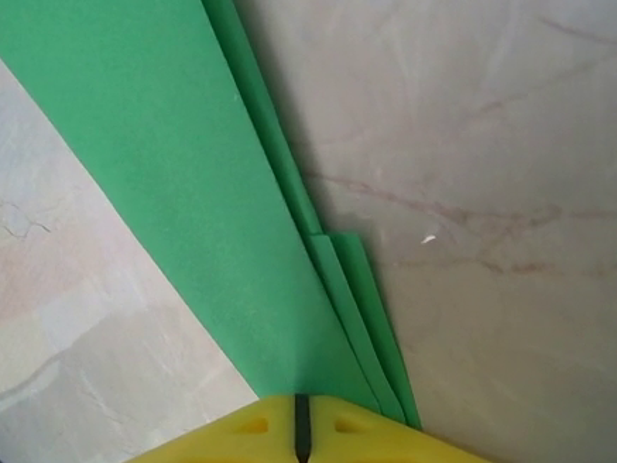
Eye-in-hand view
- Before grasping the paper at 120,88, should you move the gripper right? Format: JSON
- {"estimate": false}
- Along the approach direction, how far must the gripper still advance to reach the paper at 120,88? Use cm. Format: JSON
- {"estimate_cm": 2.1}
